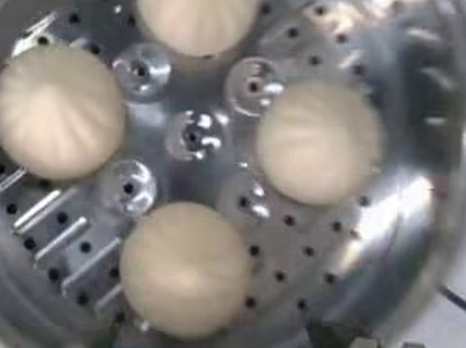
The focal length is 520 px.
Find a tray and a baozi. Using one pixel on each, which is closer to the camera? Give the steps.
Tray: pixel (197, 130), depth ≈ 32.2 cm
Baozi: pixel (185, 269), depth ≈ 26.5 cm
Depths: 26.5 < 32.2
Closer: baozi
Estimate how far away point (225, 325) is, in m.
0.285
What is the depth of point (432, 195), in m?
0.285
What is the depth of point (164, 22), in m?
0.285
